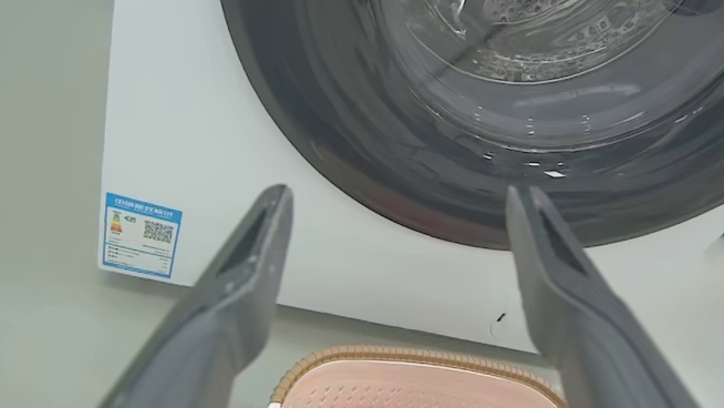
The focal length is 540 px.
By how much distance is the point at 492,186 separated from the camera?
459mm

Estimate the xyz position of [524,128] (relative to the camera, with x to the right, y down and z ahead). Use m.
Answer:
(0.140, -0.065, 0.457)

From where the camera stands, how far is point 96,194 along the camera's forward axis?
2.327ft

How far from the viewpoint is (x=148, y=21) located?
1.335 ft

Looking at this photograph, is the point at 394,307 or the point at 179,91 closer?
the point at 179,91

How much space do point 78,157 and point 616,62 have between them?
66.9 cm

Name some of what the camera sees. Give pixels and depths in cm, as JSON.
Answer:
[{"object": "basket", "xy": [419, 395], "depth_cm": 51.2}]

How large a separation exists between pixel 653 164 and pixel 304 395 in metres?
0.363

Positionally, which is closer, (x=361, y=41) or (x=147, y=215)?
(x=361, y=41)

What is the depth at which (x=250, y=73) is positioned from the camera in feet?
1.308

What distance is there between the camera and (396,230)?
531 millimetres

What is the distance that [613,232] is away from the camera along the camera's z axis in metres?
0.486

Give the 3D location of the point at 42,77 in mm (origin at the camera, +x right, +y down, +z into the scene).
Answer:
(-481, -192, 834)

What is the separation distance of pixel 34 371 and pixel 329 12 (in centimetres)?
44.0

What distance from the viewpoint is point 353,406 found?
0.510 meters

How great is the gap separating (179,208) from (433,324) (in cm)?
31.4

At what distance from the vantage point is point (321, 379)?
0.469m
